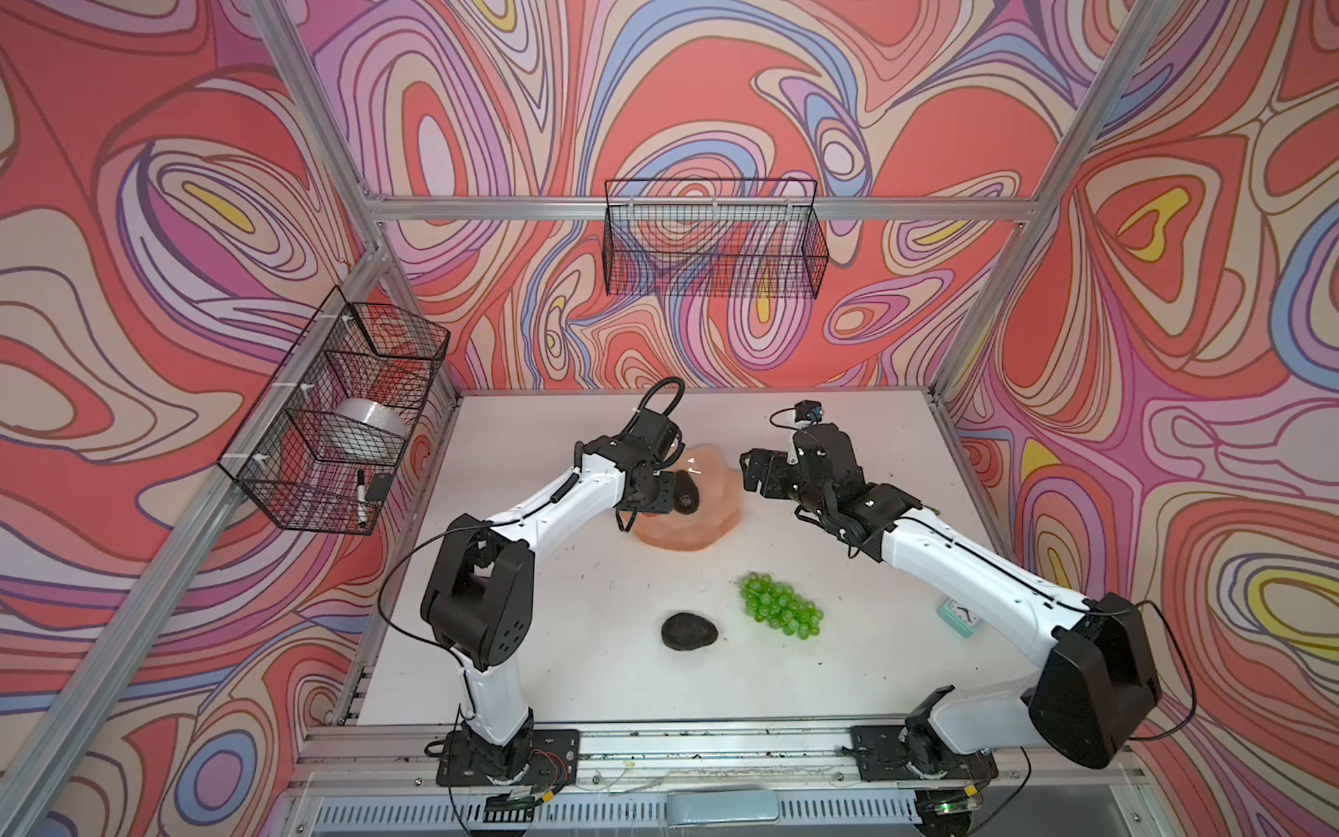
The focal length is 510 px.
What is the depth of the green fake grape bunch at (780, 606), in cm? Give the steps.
Opposite edges: (739, 586), (822, 627)
Physical size ≈ 14.9 cm
Apparent size = sqrt((822 - 739)^2 + (627 - 586)^2) = 93 px
Distance = focal length * physical size / apparent size = 510 * 14.9 / 93 = 81.7 cm
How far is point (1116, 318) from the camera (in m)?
0.776
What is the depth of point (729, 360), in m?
1.225
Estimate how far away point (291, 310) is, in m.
0.750
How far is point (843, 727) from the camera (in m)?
0.790
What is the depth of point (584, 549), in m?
0.967
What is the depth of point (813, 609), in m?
0.863
